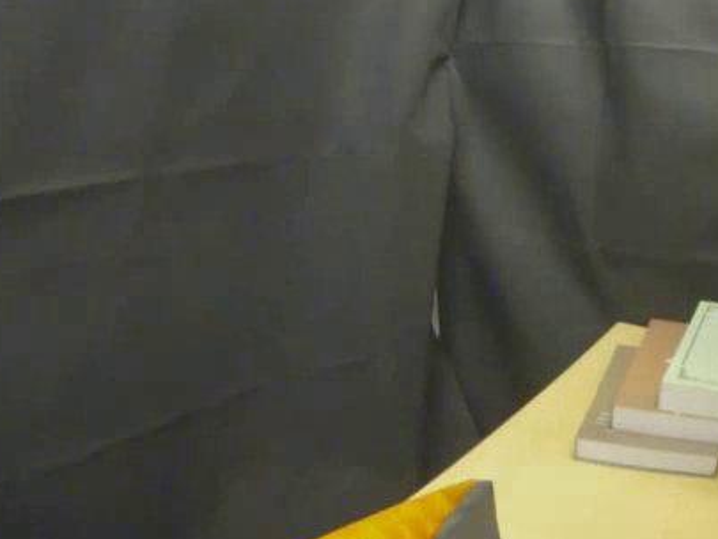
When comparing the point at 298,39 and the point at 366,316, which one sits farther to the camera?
the point at 366,316

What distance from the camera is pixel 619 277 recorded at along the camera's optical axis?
928 millimetres

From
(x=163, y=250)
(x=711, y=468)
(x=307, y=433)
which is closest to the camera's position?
(x=711, y=468)

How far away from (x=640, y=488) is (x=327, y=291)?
575 mm

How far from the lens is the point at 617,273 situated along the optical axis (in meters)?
0.93

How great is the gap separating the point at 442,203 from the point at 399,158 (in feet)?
0.49

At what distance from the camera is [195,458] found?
0.82 m

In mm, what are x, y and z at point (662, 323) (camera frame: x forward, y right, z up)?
(754, 444, -101)

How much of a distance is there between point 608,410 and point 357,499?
613 mm

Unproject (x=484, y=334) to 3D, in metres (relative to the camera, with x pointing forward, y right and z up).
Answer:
(1.138, 0.252, -0.151)

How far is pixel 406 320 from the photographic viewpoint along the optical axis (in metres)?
1.05

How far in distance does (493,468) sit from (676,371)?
0.24 metres

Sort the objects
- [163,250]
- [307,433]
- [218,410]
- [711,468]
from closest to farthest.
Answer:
[711,468] → [163,250] → [218,410] → [307,433]

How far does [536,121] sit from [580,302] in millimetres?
390

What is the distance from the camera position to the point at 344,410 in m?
0.99

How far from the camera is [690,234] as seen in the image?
2.645 ft

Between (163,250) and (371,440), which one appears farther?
(371,440)

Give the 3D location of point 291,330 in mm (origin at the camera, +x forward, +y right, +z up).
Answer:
(896, -111, -107)

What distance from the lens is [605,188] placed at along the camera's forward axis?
892mm

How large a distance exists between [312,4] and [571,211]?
0.60 meters

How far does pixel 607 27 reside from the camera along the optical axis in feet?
2.69

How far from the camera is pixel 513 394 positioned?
1145mm

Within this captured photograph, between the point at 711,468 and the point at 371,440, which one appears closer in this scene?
the point at 711,468
